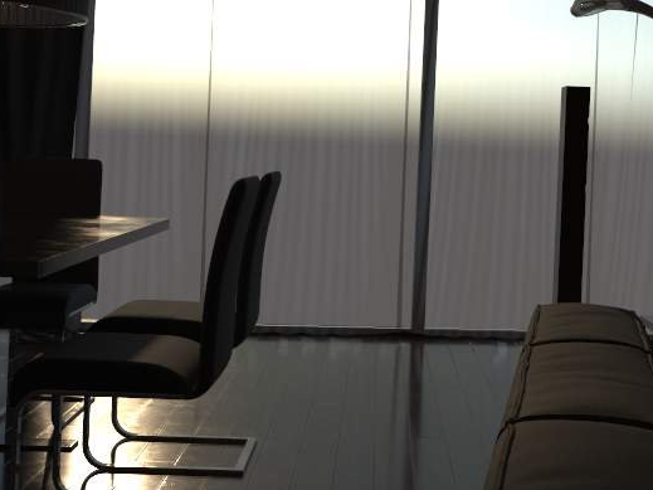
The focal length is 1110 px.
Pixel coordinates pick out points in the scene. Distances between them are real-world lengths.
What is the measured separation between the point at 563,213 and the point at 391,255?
3039mm

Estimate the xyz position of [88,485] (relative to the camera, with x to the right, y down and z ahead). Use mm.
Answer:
(-713, 720, 3506)

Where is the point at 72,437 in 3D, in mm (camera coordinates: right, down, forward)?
(-882, 666, 4047)

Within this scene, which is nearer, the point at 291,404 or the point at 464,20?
the point at 291,404

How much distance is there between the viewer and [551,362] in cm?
209

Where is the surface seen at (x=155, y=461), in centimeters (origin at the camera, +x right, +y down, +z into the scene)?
(-56, 70, 377)

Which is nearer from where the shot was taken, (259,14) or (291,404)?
(291,404)

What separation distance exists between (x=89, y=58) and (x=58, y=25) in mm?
2439

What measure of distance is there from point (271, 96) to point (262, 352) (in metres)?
1.44

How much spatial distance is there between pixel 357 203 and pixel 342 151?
30 cm

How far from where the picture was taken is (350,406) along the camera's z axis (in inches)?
182

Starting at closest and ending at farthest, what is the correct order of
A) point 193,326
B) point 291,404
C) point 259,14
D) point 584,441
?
point 584,441 < point 193,326 < point 291,404 < point 259,14

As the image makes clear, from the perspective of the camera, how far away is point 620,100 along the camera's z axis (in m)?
6.22

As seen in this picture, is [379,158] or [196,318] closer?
[196,318]

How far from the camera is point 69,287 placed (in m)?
4.25

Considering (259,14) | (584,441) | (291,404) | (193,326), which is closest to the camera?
(584,441)

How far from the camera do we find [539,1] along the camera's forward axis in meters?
6.20

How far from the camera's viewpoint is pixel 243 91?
6.08 m

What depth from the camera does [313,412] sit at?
14.8ft

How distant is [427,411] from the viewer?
4565 mm

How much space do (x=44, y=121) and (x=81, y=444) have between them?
245 centimetres

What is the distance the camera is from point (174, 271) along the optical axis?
619cm

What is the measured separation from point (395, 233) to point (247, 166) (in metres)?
0.91
